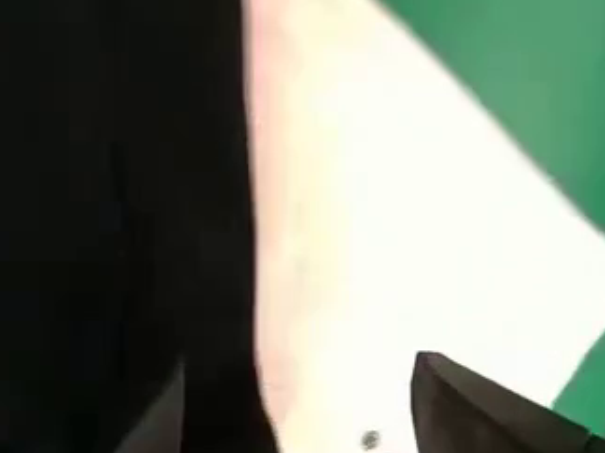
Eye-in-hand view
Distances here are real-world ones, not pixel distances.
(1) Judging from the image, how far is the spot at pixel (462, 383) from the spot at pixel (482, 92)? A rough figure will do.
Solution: 3 inches.
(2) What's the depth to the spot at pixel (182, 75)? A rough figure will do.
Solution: 4 inches.
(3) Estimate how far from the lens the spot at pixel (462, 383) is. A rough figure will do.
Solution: 4 inches.
